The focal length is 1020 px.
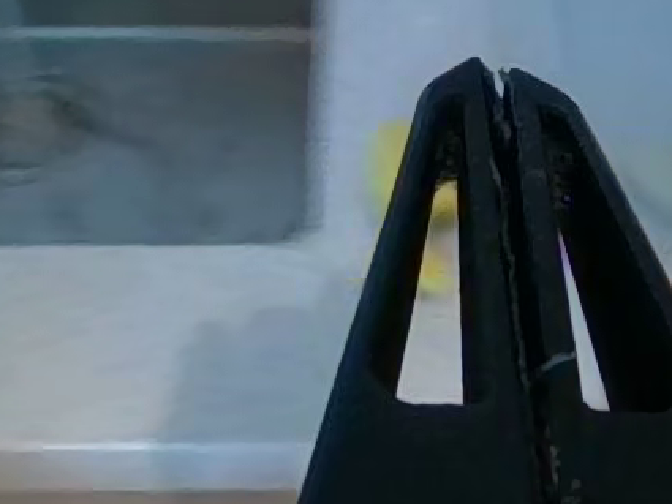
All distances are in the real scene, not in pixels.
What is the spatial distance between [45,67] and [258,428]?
1.781 ft

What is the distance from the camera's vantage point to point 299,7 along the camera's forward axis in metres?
0.85

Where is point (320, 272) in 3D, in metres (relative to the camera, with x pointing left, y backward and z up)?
(0.008, -0.493, -0.009)

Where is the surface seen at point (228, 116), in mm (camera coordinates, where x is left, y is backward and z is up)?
(90, -848, 114)

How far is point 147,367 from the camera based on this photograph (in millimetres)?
467

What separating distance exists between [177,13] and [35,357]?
46.8cm

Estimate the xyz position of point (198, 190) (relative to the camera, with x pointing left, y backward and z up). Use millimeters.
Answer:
(107, -805, 49)

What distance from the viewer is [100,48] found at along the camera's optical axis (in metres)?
0.90

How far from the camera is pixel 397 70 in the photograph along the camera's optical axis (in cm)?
57.6

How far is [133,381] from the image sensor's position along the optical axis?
0.46m

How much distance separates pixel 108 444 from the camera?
0.45 meters

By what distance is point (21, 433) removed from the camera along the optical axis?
449mm

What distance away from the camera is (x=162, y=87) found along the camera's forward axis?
870 millimetres

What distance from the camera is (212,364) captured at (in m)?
0.47
